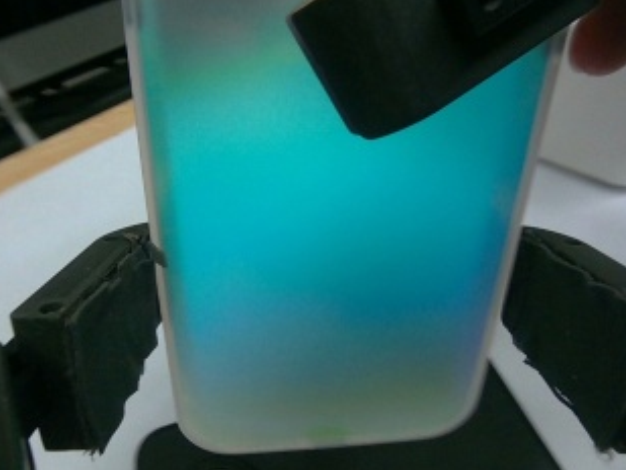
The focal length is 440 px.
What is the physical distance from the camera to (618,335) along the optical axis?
0.072m

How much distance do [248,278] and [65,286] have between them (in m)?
0.031

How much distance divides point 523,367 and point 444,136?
17.4 cm

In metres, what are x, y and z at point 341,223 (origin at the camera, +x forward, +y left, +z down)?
(0.082, -0.005, -0.002)

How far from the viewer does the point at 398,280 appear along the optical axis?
85mm

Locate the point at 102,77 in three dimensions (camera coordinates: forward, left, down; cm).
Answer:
(199.7, 98.1, -73.0)

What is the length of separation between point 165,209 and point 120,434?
0.561ft

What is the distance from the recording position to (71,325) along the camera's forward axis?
2.48 inches

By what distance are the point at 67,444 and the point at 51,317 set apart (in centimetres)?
2.3

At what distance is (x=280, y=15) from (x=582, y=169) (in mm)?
288

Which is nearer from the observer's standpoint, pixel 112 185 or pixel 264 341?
pixel 264 341

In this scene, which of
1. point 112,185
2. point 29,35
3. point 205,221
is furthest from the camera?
point 29,35

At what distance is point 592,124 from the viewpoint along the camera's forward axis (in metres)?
0.267

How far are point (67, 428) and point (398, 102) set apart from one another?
0.070 metres

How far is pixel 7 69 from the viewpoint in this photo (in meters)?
1.391

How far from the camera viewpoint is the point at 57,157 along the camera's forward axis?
0.420 meters

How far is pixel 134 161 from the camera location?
1.199 feet

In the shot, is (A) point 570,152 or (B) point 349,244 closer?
(B) point 349,244

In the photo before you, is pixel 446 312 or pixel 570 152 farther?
pixel 570 152

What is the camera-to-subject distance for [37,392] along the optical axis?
0.213 ft

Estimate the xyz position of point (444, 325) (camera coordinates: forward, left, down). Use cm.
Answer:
(8.7, -2.6, 1.8)

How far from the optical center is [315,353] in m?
0.092

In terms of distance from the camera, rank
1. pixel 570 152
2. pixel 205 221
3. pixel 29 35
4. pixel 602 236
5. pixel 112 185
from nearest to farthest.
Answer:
pixel 205 221 < pixel 602 236 < pixel 570 152 < pixel 112 185 < pixel 29 35
